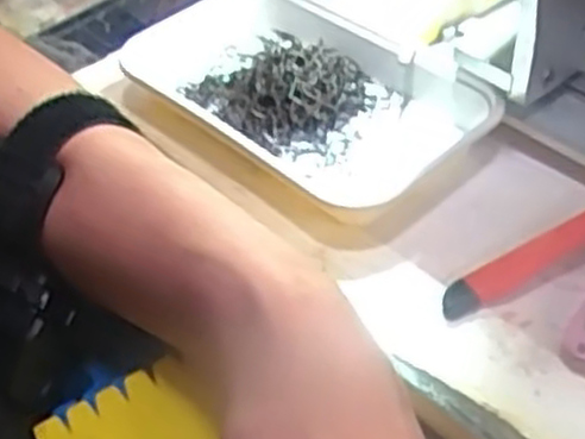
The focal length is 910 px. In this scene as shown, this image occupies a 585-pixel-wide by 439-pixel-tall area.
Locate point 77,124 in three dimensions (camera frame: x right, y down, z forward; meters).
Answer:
(-0.076, -0.034, 0.326)

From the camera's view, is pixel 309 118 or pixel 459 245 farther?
pixel 309 118

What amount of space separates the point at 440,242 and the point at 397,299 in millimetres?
32

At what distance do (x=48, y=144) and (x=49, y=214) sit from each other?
2.6 cm

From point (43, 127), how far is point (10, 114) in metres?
0.014

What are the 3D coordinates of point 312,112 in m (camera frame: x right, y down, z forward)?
(0.009, -0.050, 0.423)

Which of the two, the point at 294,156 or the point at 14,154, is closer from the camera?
the point at 14,154

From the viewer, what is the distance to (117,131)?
0.325m

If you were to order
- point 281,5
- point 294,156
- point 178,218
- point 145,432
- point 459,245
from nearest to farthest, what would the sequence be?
point 178,218 → point 145,432 → point 459,245 → point 294,156 → point 281,5

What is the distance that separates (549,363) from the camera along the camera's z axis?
1.061ft

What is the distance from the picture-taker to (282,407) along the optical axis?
0.845 ft

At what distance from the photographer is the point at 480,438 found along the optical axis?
1.005 ft

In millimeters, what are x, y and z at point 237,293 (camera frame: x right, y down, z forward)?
(-17, 22, 275)

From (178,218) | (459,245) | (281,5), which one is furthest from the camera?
(281,5)

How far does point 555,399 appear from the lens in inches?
12.31

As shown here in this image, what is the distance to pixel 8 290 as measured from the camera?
0.329 meters

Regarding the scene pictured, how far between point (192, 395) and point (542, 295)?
0.140 metres

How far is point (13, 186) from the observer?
1.040 ft

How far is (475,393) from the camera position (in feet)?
1.049

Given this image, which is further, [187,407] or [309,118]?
[309,118]

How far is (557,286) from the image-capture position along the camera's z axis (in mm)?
355

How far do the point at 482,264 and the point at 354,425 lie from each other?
11.6 cm
